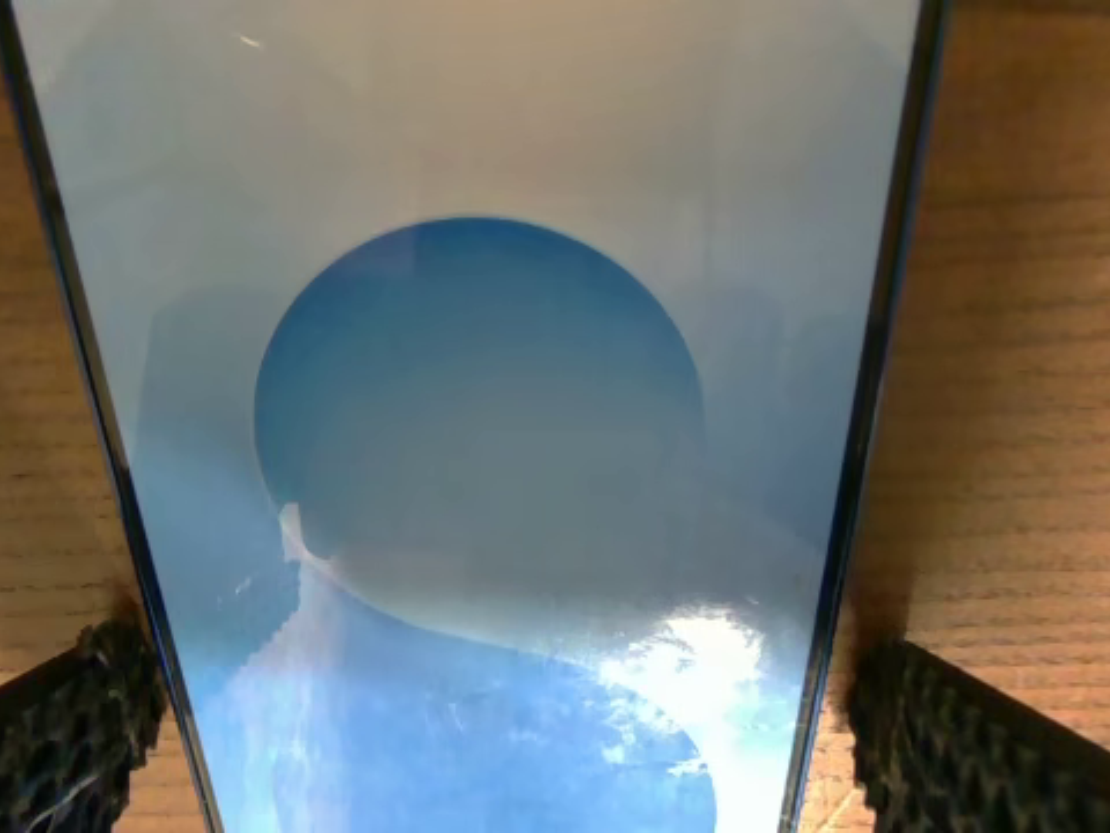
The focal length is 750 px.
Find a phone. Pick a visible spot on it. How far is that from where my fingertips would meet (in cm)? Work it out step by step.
Where the fingertips would meet: pixel (497, 683), depth ≈ 9.5 cm
Phone: pixel (477, 241), depth ≈ 6.5 cm
Ahead = object depth − fingertip depth = 6.5 − 9.5 = -3.0 cm
Right of the fingertips ≈ -0.1 cm
Down from the fingertips ≈ -4.9 cm
Distance = √(ahead² + right² + down²) = √((-3.0)² + (-0.1)² + (-4.9)²) = 5.7 cm
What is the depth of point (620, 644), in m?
0.083
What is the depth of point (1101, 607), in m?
0.091
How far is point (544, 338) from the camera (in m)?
0.069
